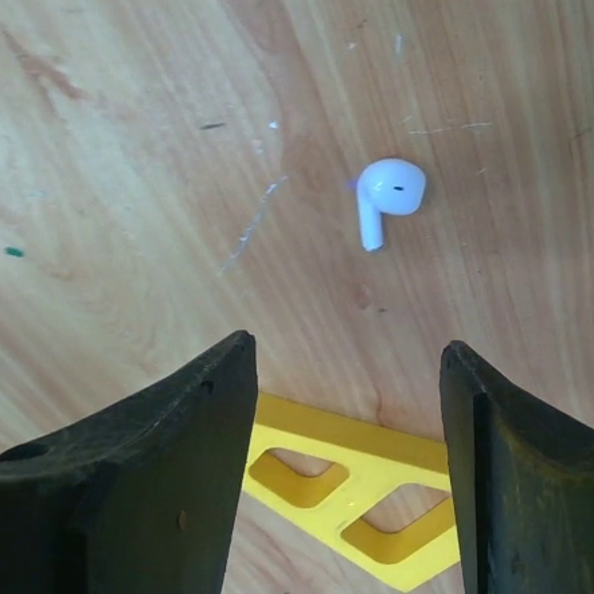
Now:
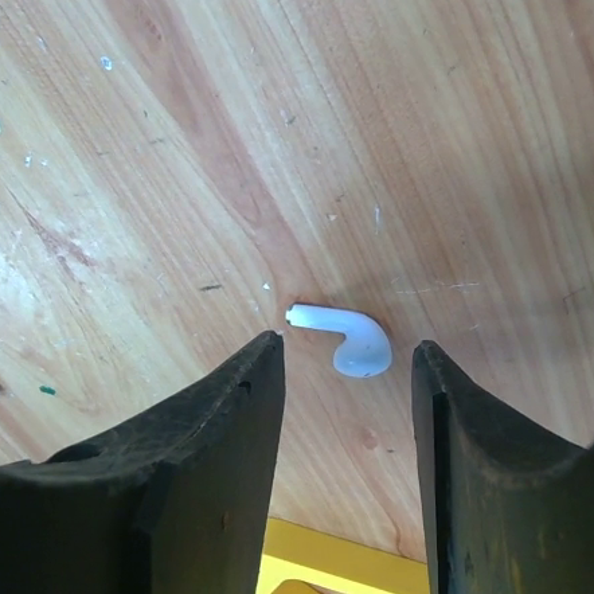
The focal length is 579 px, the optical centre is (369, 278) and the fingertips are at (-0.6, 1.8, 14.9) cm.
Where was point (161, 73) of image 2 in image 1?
out of view
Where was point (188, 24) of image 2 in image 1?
out of view
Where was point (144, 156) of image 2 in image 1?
out of view
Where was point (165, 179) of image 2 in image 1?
out of view
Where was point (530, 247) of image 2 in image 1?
[545, 84]
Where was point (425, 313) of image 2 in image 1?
[434, 156]
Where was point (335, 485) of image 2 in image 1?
[322, 351]
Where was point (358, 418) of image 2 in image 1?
[353, 275]
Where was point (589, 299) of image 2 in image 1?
[593, 140]
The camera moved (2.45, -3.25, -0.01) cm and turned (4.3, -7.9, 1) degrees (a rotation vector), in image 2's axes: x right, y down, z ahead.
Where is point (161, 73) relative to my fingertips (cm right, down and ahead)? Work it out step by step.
In image 1: out of view, so can't triangulate
Depth by eye ≈ 13.7 cm
Right of the camera = (x - centre x) * depth / focal length = (161 - 369) * 13.7 / 579 = -4.9 cm
Down from the camera = (y - centre y) * depth / focal length = (73 - 278) * 13.7 / 579 = -4.9 cm
Offset = (right, down, depth) - fingertips = (-4.9, -4.9, 13.7) - (-0.6, 1.8, 14.9) = (-4.3, -6.7, -1.2) cm
If I closed now, would that point be between the fingertips? no
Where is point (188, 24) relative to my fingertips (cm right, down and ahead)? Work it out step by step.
In image 1: out of view, so can't triangulate
Depth by eye ≈ 13.0 cm
Right of the camera = (x - centre x) * depth / focal length = (188 - 369) * 13.0 / 579 = -4.1 cm
Down from the camera = (y - centre y) * depth / focal length = (24 - 278) * 13.0 / 579 = -5.7 cm
Offset = (right, down, depth) - fingertips = (-4.1, -5.7, 13.0) - (-0.6, 1.8, 14.9) = (-3.5, -7.5, -1.9) cm
If I closed now, would that point be between the fingertips? no
